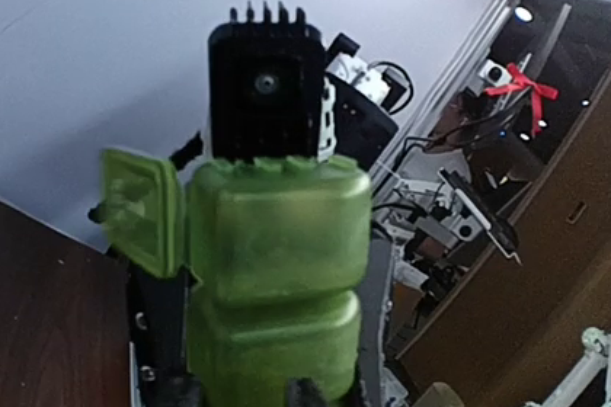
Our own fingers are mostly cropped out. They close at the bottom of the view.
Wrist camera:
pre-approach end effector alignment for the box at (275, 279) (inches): right by 0.2, up by 0.9
